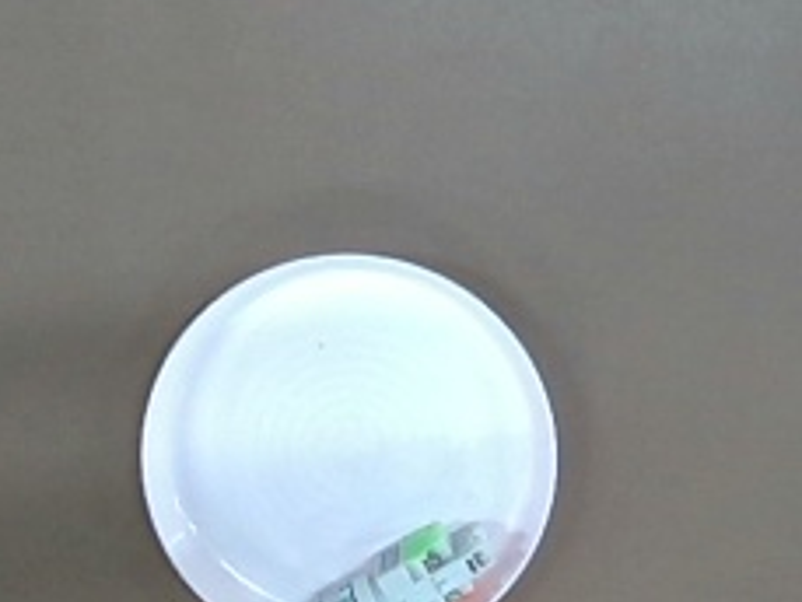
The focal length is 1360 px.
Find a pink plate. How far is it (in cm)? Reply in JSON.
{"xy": [316, 400], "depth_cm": 61.3}
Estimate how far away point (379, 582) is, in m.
0.59
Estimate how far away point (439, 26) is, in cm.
59.9
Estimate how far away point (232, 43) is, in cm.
60.1
